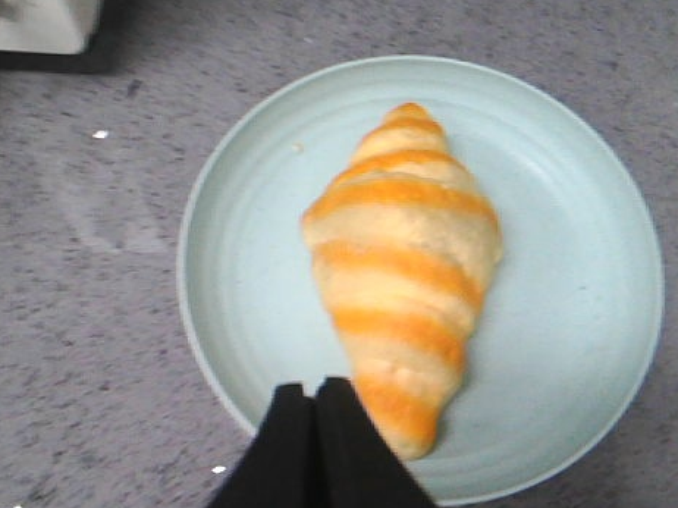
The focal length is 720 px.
estimated 3D distance, point x=628, y=391 to point x=449, y=94 ... 0.16 meters
point x=665, y=125 to point x=12, y=397 straight line ... 0.33 meters
measured depth of point x=602, y=13 ... 0.39 meters
